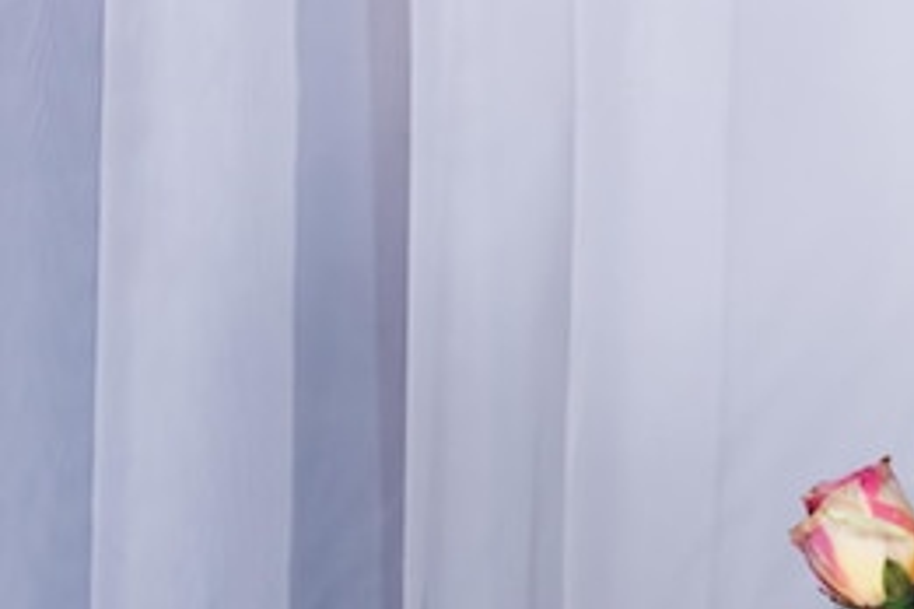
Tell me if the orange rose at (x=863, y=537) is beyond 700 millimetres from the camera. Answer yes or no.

Yes.

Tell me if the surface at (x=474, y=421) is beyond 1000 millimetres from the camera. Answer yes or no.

Yes.

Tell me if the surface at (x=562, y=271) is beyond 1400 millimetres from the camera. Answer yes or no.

Yes.

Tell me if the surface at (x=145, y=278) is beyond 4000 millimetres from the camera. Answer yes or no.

No.

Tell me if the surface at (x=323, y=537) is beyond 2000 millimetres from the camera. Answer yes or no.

Yes.

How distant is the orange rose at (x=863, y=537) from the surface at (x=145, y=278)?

~0.748 metres

